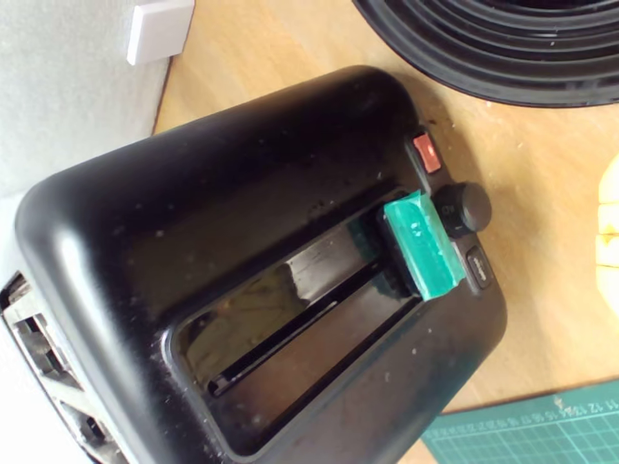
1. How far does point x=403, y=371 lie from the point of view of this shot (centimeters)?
29.5
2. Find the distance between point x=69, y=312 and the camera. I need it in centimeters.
23.4
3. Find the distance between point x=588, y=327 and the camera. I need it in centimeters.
35.4
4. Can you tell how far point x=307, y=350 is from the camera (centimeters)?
26.4
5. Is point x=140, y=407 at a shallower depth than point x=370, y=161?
yes
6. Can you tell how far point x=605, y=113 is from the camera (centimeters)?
29.1
